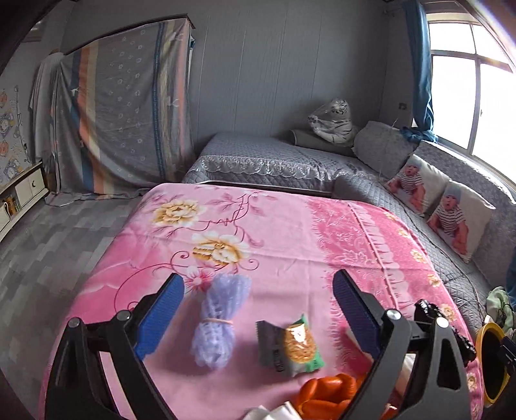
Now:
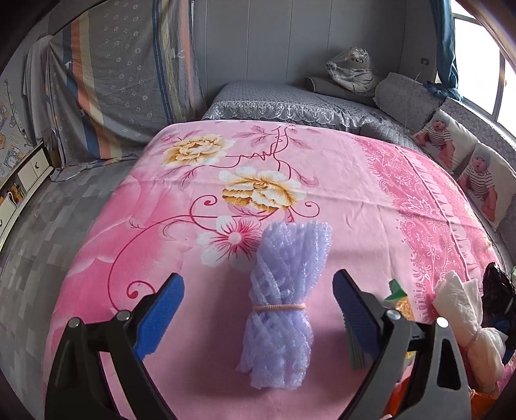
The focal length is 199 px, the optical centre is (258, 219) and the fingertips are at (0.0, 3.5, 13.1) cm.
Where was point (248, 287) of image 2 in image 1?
[199, 309]
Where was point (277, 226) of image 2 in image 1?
[221, 275]
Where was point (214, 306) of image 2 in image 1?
[181, 319]
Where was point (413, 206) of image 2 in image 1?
[346, 258]
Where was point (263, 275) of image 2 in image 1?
[207, 302]
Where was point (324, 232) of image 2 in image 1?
[245, 281]
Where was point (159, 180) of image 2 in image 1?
[150, 236]
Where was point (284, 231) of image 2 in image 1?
[225, 279]
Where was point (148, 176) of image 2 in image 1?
[142, 231]
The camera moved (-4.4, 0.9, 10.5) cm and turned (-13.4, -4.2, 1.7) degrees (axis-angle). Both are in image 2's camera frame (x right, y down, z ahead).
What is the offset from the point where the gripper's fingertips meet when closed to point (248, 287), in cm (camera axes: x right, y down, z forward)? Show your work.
Match in image 1: (199, 309)
Lens distortion: too large to triangulate
Depth by eye ≈ 15.2 cm
Right of the camera = (x - centre x) * depth / focal length = (248 - 258) * 15.2 / 199 = -0.8 cm
Down from the camera = (y - centre y) * depth / focal length = (287 - 219) * 15.2 / 199 = 5.2 cm
Offset = (right, down, depth) - fingertips = (-0.8, 5.2, 15.2) - (0.0, 3.5, 13.1) = (-0.8, 1.7, 2.1) cm
Would closing now pinch that exact spot? no
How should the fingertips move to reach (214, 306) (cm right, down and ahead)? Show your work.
Match in image 1: (181, 319)
Lens distortion: too large to triangulate
Depth by eye ≈ 13.9 cm
Right of the camera ≈ -3.3 cm
Down from the camera ≈ 6.6 cm
Offset = (right, down, depth) - fingertips = (-3.3, 6.6, 13.9) - (0.0, 3.5, 13.1) = (-3.3, 3.1, 0.8) cm
Would closing now pinch that exact spot? no
